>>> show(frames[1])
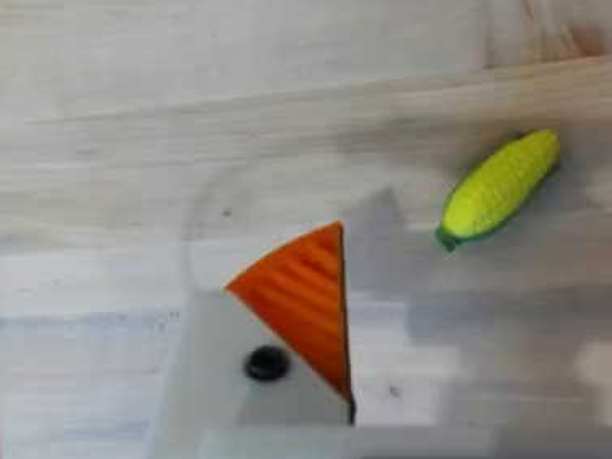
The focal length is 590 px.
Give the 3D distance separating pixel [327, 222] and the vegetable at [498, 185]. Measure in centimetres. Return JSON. {"estimate_cm": 11.3}
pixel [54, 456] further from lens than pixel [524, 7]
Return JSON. {"estimate": true}
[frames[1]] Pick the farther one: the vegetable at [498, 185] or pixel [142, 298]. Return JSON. {"estimate": "pixel [142, 298]"}
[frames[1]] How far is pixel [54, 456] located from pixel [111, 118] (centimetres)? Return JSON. {"estimate_cm": 25.2}
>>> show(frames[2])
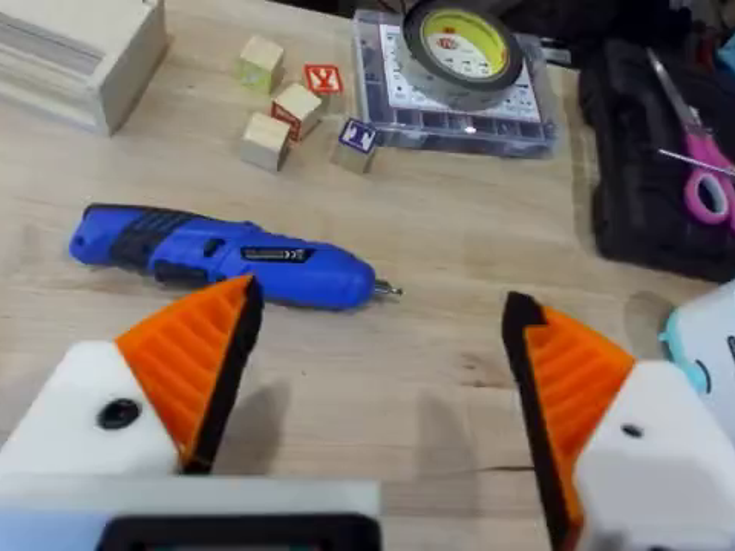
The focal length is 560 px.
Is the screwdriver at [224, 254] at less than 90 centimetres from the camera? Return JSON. {"estimate": true}
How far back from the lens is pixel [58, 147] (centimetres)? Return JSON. {"estimate_cm": 41.9}
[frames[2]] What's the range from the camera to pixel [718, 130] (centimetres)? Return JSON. {"estimate_cm": 51.9}
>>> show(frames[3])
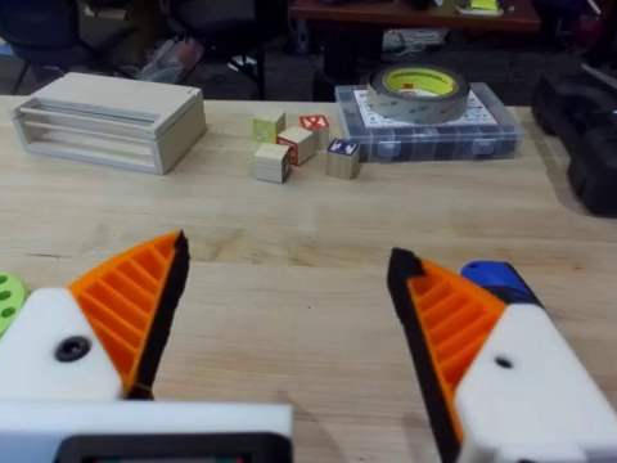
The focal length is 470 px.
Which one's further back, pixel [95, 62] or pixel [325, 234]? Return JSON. {"estimate": "pixel [95, 62]"}
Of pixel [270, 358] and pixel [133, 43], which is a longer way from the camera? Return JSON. {"estimate": "pixel [133, 43]"}
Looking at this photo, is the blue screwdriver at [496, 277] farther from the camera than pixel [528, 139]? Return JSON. {"estimate": false}
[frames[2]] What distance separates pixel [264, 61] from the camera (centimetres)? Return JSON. {"estimate_cm": 46.3}
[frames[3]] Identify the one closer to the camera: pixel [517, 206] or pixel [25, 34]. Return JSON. {"estimate": "pixel [517, 206]"}
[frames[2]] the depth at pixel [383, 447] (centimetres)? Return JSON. {"estimate_cm": 39.0}
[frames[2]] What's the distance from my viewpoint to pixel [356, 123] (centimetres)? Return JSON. {"estimate_cm": 46.0}
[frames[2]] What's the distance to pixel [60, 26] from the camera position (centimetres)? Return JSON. {"estimate_cm": 39.9}
